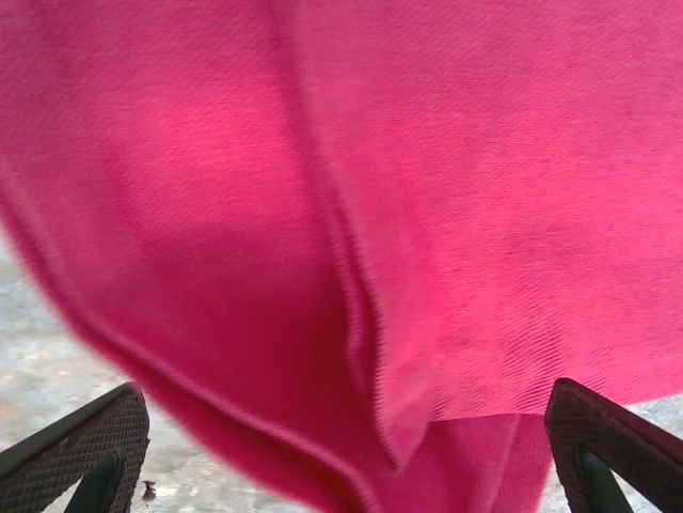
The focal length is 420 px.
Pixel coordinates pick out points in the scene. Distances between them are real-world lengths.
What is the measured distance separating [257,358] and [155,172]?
2.63 inches

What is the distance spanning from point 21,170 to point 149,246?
0.124 feet

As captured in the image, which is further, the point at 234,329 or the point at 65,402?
the point at 65,402

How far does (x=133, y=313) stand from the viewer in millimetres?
133

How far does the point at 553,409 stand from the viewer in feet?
0.305

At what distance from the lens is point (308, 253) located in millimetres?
125

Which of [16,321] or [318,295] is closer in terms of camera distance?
[318,295]

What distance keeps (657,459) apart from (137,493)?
236 mm

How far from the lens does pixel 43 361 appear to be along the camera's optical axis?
0.162 m

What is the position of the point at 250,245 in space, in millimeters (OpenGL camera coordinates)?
(-27, 5, -125)

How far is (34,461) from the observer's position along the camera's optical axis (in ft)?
0.206

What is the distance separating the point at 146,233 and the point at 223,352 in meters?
0.045

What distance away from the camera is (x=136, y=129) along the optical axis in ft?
0.356

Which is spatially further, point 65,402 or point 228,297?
point 65,402

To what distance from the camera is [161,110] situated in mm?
105

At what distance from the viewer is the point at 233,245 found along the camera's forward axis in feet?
0.409

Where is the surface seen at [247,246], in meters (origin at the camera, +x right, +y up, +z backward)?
(-0.028, 0.004, -0.125)

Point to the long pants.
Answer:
(363, 246)
